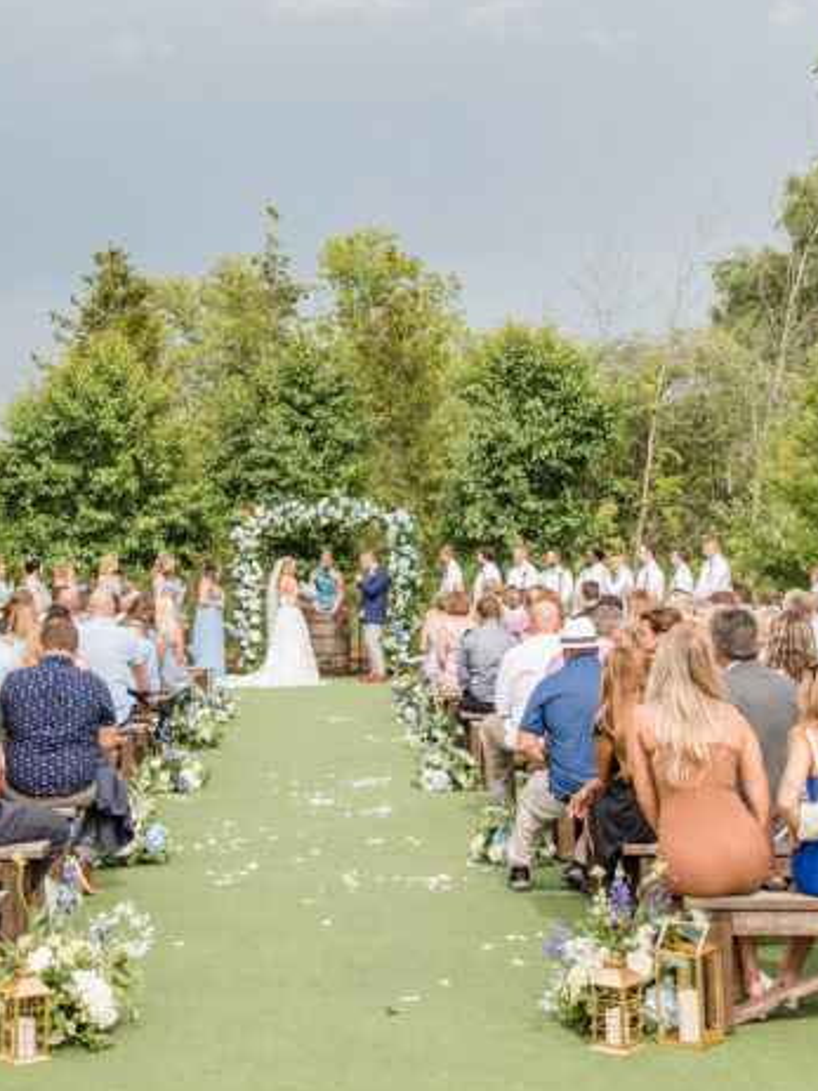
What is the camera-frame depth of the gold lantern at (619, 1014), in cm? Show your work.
Opposite edges: (616, 964), (618, 1054)
Real span parallel to the image plane ≈ 34.3 cm
Span in the image = √((618 − 616)² + (1054 − 964)²) = 90 px
Focal length ≈ 1500 px
Depth = focal length × real span ÷ span in the image = 1500 × 34.3 ÷ 90 = 571.7 cm
